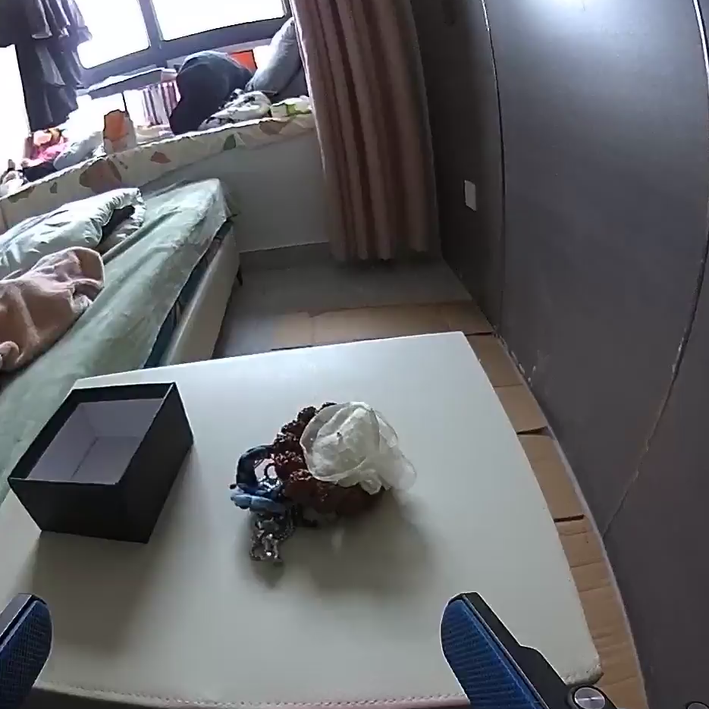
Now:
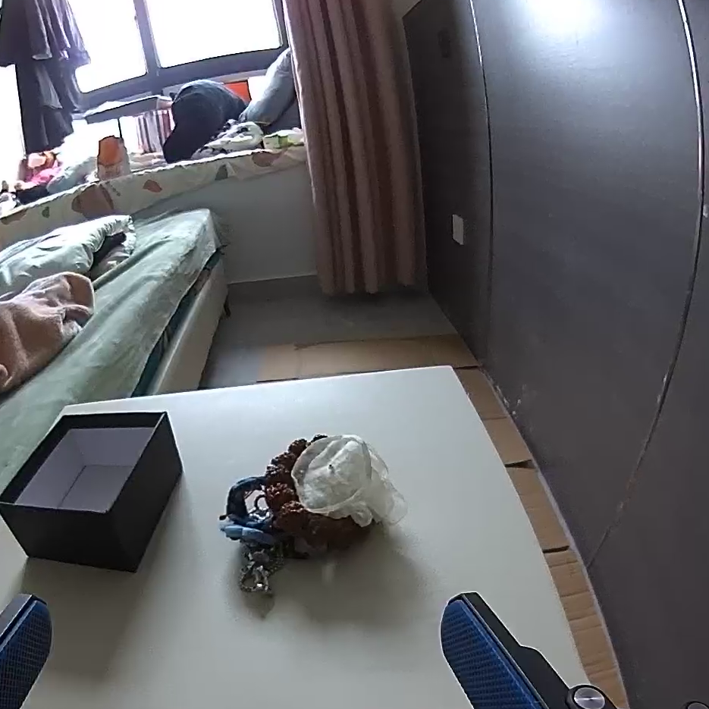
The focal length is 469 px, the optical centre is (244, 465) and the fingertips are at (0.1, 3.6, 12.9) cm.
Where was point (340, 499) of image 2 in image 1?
[349, 467]
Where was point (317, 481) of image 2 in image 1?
[325, 449]
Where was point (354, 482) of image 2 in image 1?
[362, 450]
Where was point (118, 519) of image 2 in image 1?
[129, 491]
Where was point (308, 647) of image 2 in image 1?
[317, 615]
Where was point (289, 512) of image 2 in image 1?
[297, 481]
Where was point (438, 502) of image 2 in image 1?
[449, 470]
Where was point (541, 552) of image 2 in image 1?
[552, 521]
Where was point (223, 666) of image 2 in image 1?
[232, 635]
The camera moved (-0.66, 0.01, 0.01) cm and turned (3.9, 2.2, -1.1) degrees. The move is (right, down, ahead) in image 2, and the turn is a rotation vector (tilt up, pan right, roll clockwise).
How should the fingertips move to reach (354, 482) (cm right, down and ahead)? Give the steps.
Match in image 1: (362, 450)
Lens distortion: small
With the camera's turn undone = (362, 450) rotated by (-3.9, -2.2, 1.1) degrees = (343, 484)
Parallax in x = 343 - 354 = -11 px
Pixels from centre = 343 - 244 = 99 px
Depth = (focal length × move right - pixels from centre × move ahead) / parallax = (469 × (-0.66) - 99 × 0.01) / (-11) = (-309.54 - 0.99) / (-11) = -310.53 / (-11) = 28.2 cm
Right of the camera ≈ 6.8 cm
Down from the camera ≈ 1.1 cm
Offset = (right, down, depth) - fingertips = (6.8, 1.1, 28.2) - (0.1, 3.6, 12.9) = (6.7, -2.5, 15.3) cm
Would the fingertips close on that exact spot? no
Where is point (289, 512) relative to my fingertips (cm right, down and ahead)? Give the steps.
Match in image 1: (297, 481)
Lens distortion: small
With the camera's turn undone = (297, 481) rotated by (-3.9, -2.2, 1.1) degrees = (278, 514)
Parallax in x = 278 - 289 = -11 px
Pixels from centre = 278 - 244 = 34 px
Depth = (focal length × move right - pixels from centre × move ahead) / parallax = (469 × (-0.66) - 34 × 0.01) / (-11) = (-309.54 - 0.34) / (-11) = -309.88 / (-11) = 28.2 cm
Right of the camera = (x - centre x) × depth / focal length = (289 - 244) × 28.2 / 469 = 2.7 cm
Down from the camera = (y - centre y) × depth / focal length = (512 - 465) × 28.2 / 469 = 2.8 cm
Offset = (right, down, depth) - fingertips = (2.7, 2.8, 28.2) - (0.1, 3.6, 12.9) = (2.6, -0.8, 15.3) cm
Would the fingertips close on that exact spot? no
